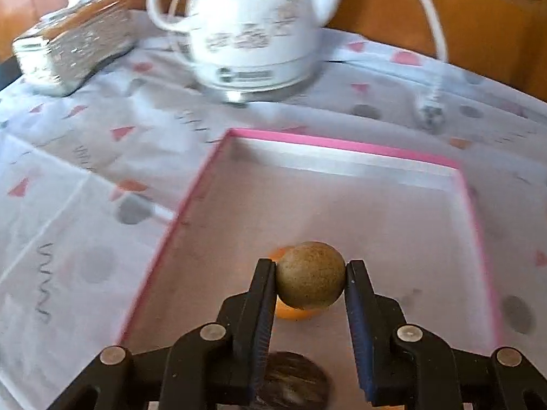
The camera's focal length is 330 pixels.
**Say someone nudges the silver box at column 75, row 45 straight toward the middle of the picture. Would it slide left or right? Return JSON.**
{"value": "right"}

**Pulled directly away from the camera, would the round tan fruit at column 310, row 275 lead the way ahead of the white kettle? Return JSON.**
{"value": "no"}

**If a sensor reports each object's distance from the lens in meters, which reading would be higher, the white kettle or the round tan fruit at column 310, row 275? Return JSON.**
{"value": "the white kettle"}

